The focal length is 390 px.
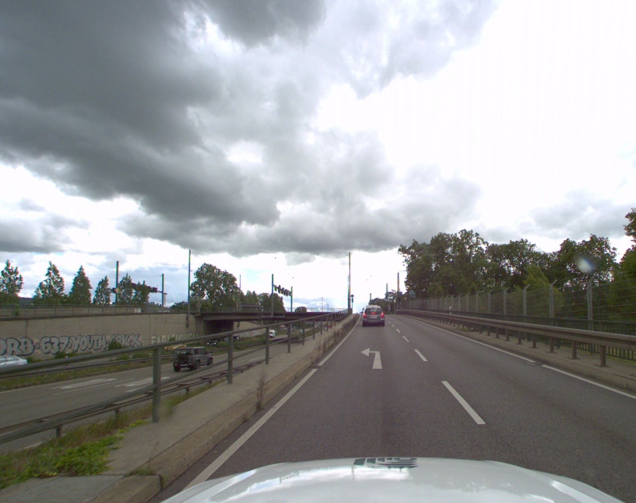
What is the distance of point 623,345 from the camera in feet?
22.9

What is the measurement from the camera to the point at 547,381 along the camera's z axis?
7.12 m

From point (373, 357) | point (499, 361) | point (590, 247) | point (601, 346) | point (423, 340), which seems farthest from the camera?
point (590, 247)

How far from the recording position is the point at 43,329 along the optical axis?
44.3 meters

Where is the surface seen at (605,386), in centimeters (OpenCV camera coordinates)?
(554, 250, 638)

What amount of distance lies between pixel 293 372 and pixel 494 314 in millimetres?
13274

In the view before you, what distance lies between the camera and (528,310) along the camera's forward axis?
55.1 feet

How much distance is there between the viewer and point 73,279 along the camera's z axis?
66970mm

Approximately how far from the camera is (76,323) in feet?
161

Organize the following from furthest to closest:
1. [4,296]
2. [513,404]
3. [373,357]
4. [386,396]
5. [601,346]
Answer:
[4,296], [373,357], [601,346], [386,396], [513,404]

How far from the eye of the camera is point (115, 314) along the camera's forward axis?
55.7m

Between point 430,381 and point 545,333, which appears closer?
point 430,381

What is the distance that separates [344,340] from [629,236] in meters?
12.1

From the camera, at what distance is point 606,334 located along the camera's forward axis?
762 centimetres

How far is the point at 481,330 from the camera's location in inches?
720

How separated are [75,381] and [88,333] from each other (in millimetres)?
28486

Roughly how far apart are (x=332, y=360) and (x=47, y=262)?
63882mm

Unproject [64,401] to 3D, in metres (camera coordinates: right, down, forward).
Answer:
(-10.42, 6.28, 17.35)

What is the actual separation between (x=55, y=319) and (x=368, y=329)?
123ft

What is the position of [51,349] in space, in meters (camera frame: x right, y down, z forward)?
(-27.70, 10.59, 45.07)

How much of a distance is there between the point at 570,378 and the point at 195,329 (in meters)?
79.1

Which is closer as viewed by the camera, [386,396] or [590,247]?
[386,396]

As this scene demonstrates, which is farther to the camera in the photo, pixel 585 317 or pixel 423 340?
pixel 423 340
